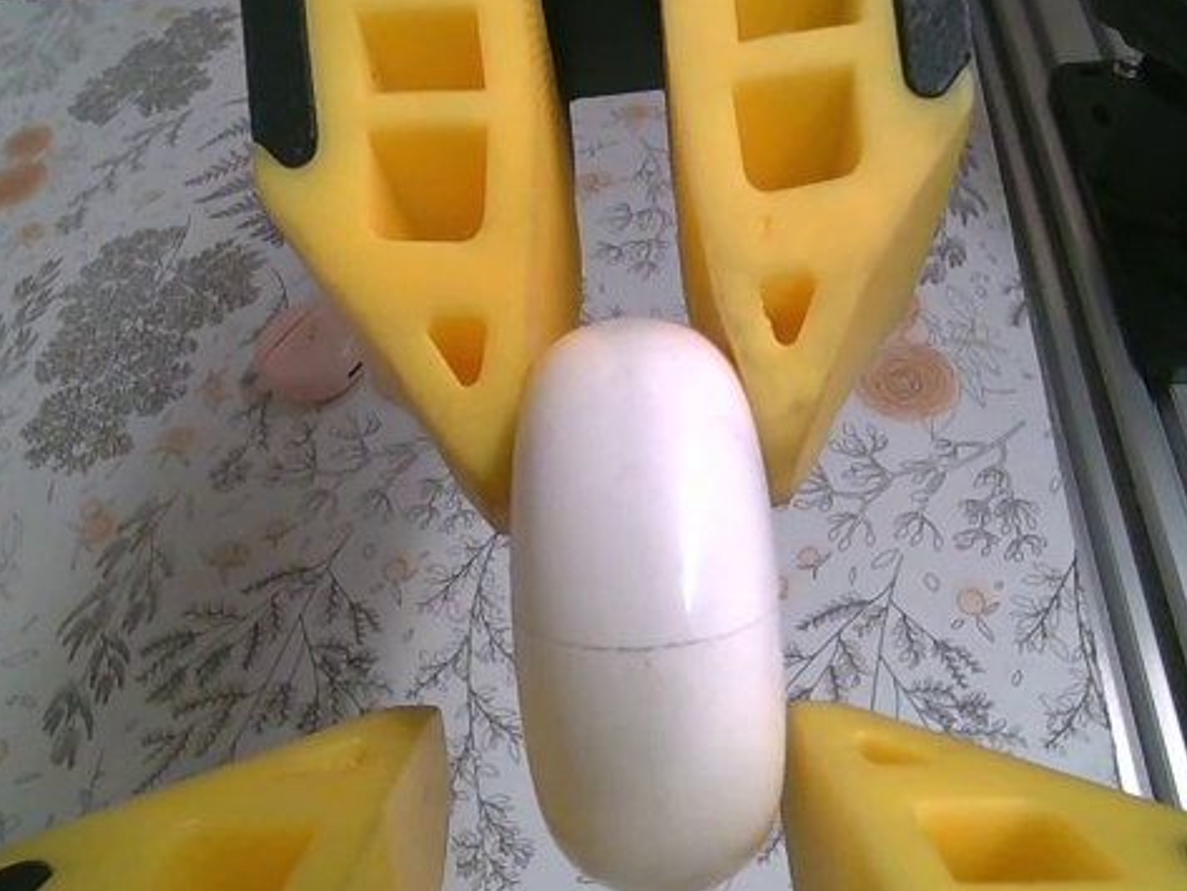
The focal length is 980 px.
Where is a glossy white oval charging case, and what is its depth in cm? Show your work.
Position in the image: (641, 525)
Opposite edges: (515, 615), (776, 599)
Span in pixels = √((776 - 515)² + (615 - 599)²) = 261 px
Real span ≈ 2.0 cm
Distance = focal length × real span / span in pixels = 980 × 2.0 / 261 = 7.5 cm
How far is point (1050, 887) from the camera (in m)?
0.058
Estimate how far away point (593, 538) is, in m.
0.071
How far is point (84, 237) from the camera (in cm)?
51.2
